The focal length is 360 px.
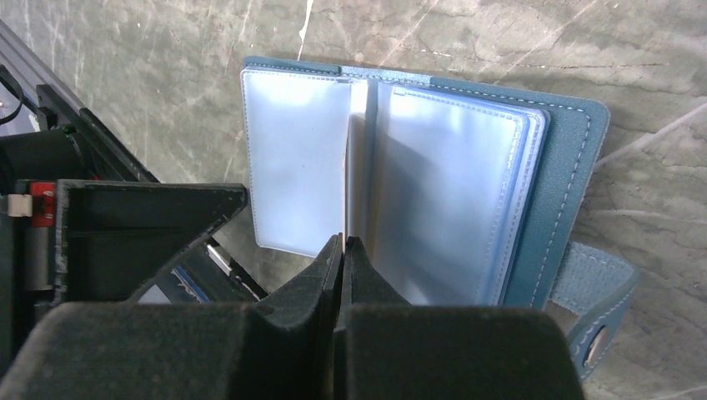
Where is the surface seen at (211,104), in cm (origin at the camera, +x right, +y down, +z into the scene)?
(-9.3, -5.9, 22.6)

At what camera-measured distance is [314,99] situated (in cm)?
15.8

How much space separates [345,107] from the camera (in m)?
0.15

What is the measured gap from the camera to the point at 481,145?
4.83 inches

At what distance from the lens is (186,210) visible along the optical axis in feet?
0.62

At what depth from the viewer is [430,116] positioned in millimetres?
131

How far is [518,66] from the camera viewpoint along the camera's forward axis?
117 mm

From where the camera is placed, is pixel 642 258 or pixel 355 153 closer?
pixel 642 258

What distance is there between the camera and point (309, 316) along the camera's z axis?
67 mm

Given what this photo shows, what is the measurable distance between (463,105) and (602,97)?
4.0 cm

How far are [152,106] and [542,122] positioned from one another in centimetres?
27.1

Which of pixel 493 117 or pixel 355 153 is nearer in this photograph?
pixel 493 117

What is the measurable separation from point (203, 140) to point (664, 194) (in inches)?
9.56

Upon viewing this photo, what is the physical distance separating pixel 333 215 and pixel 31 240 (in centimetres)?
13.4

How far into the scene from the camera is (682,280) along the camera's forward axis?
0.11 m

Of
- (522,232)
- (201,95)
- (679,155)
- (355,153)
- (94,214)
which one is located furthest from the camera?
(201,95)

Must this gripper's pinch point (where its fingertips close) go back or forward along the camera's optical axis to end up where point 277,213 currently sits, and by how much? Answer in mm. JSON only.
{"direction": "forward", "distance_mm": 46}

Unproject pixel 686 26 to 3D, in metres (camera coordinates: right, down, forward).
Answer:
(0.083, -0.044, 0.092)

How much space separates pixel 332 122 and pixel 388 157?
31 millimetres

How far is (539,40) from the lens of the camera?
0.11 m

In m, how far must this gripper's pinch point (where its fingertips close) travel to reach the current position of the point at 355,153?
0.04

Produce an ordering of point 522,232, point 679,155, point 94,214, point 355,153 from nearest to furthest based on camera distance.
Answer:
1. point 679,155
2. point 522,232
3. point 355,153
4. point 94,214

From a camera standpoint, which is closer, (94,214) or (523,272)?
(523,272)

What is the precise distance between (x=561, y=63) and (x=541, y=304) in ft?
0.27

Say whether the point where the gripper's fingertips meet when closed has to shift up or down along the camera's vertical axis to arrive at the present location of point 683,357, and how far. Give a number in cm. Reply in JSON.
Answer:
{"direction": "down", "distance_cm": 3.2}

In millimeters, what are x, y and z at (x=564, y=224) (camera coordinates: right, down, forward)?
(65, 8, 115)

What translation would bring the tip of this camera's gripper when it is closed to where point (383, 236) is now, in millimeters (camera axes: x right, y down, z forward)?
(16, -2, 11)
